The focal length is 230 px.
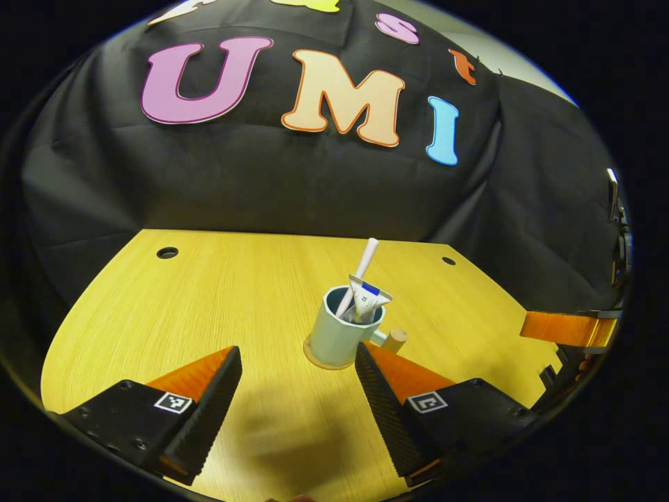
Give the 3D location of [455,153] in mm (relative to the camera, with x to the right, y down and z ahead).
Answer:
(455, -399, 658)

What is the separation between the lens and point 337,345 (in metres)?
0.249

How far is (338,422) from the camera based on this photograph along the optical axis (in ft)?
0.632

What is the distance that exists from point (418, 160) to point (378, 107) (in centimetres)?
23.0

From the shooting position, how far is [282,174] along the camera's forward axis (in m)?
0.529

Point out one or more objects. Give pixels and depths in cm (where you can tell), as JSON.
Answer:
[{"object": "slim white plastic toothbrush", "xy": [362, 268]}, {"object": "pale blue-grey ceramic cup", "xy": [339, 335], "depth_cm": 24.0}, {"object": "squeezed white toothpaste tube", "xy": [368, 300]}, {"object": "yellow wood-grain desktop", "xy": [217, 293], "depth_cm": 36.3}, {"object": "round tan coaster", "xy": [313, 358], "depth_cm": 28.2}]

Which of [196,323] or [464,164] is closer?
[196,323]

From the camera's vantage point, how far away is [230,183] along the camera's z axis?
49.5 centimetres

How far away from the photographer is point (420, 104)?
52.0 centimetres

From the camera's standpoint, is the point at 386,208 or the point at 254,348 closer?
the point at 254,348

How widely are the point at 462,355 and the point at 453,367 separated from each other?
0.053 m

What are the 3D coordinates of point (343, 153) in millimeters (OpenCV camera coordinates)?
(33, -297, 547)

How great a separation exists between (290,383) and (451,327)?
37.0 cm

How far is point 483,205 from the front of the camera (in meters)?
0.828

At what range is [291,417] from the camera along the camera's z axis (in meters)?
0.187

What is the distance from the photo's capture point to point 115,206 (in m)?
0.366

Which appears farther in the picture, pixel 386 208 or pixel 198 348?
pixel 386 208

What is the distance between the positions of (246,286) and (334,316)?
0.241 meters
